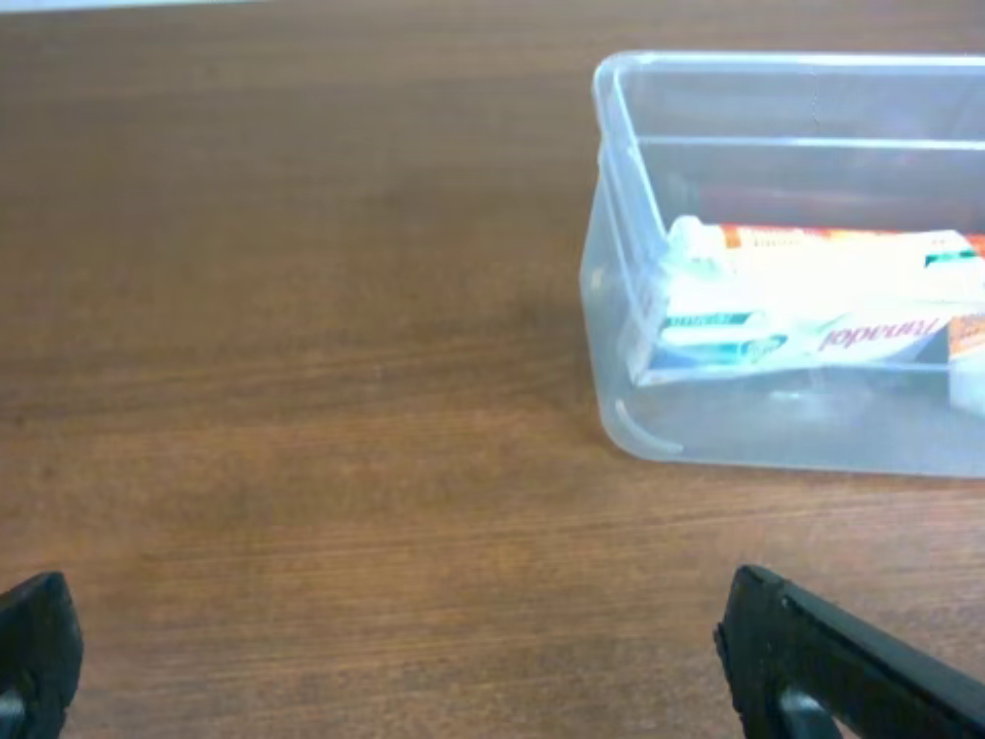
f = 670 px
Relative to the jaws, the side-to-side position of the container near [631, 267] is 7.6 centimetres right.
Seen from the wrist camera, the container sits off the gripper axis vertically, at 0.5 centimetres up.
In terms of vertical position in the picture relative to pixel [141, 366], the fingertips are further down.
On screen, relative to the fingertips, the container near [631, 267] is higher.
